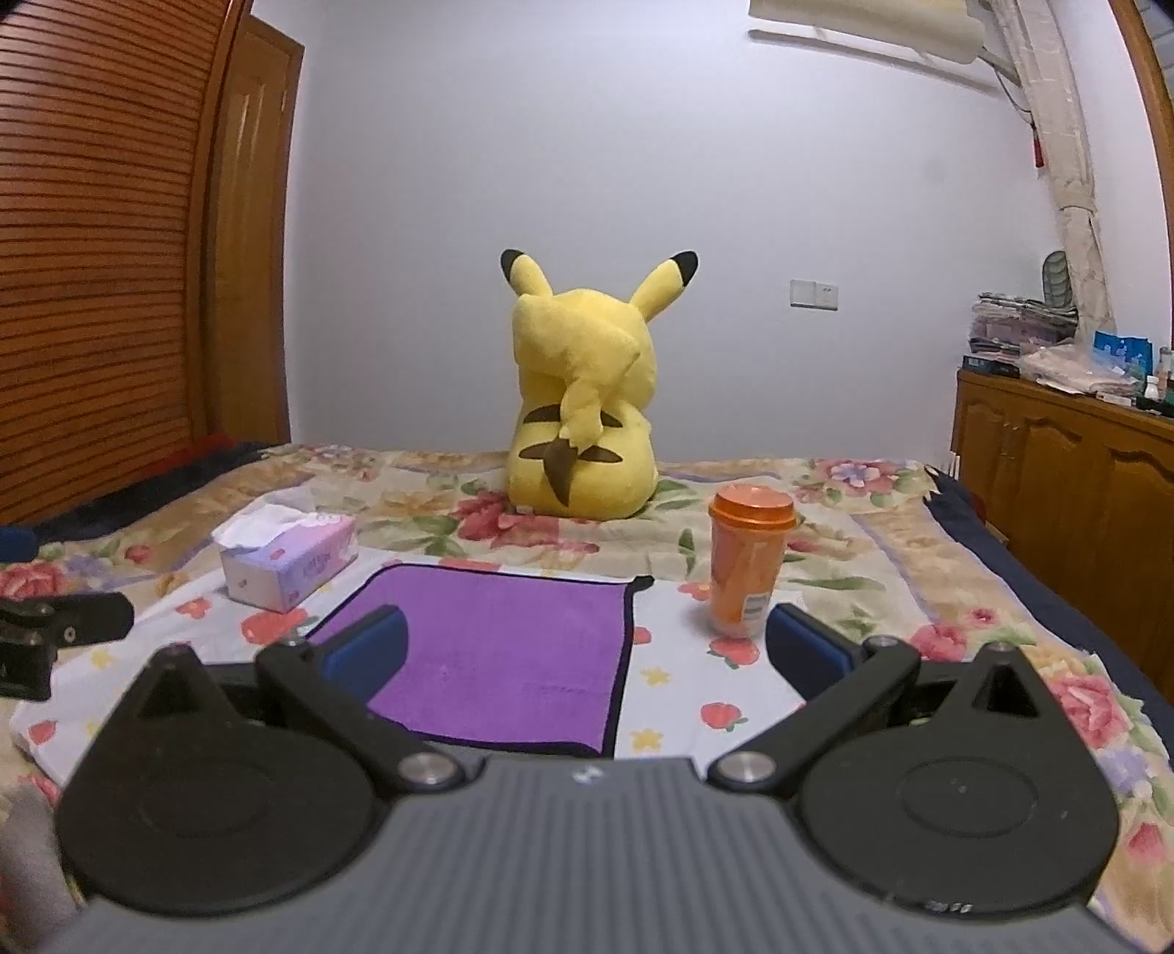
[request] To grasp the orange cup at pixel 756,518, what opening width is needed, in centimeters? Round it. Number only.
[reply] 7
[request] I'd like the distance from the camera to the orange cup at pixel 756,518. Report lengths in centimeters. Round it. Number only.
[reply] 46
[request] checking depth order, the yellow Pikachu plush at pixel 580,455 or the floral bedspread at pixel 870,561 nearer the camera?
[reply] floral bedspread
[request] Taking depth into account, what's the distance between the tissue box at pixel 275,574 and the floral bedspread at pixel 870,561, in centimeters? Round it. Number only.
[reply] 73
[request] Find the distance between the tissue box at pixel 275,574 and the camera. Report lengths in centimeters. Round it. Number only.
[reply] 47
